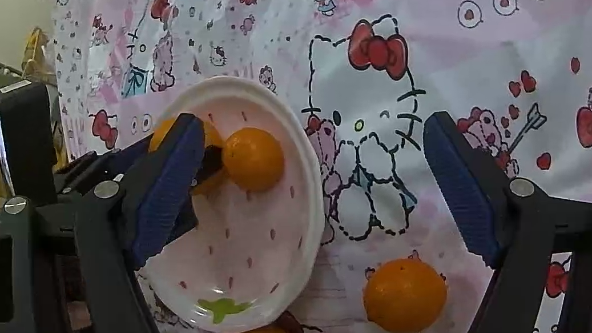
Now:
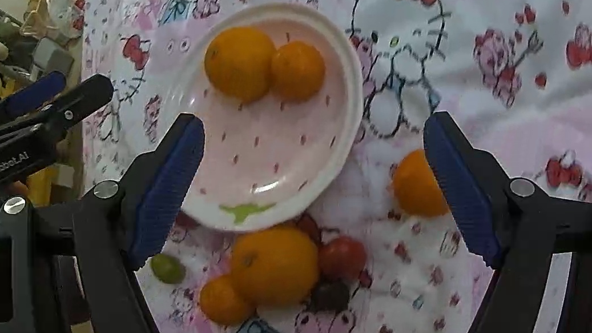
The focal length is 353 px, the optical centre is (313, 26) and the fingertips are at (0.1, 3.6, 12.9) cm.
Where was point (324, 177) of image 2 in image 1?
[296, 279]
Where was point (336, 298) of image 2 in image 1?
out of view
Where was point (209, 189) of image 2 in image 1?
[188, 282]
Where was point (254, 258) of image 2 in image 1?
out of view
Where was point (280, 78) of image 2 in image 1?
[239, 167]
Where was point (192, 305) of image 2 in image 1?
out of view
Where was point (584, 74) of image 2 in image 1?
out of view
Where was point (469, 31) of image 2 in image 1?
[450, 112]
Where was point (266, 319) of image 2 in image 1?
out of view
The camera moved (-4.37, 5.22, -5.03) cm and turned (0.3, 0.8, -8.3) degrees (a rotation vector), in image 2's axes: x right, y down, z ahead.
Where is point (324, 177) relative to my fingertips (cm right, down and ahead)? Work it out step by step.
Match in image 1: (296, 279)
Lens distortion: too large to triangulate
Estimated depth: about 21.4 cm
Right of the camera: about 0.7 cm
Down from the camera: about 9.8 cm
Offset = (right, down, depth) - fingertips = (0.7, 9.8, 21.4) - (0.1, 3.6, 12.9) = (0.6, 6.2, 8.5) cm
Between the fingers? no
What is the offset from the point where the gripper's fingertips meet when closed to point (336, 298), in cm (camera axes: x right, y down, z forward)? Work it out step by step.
Match in image 1: out of view, so can't triangulate
Estimated depth: about 17.5 cm
Right of the camera: about 1.4 cm
Down from the camera: about 17.4 cm
Offset = (right, down, depth) - fingertips = (1.4, 17.4, 17.5) - (0.1, 3.6, 12.9) = (1.3, 13.8, 4.6) cm
Between the fingers? no
